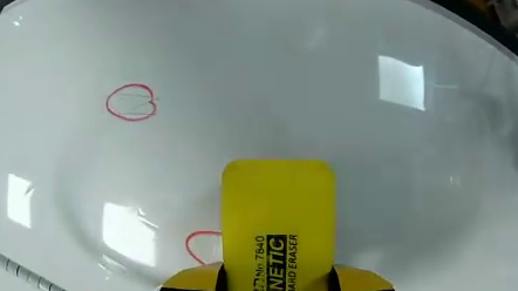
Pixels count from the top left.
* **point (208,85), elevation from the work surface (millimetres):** 0
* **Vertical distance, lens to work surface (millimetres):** 146
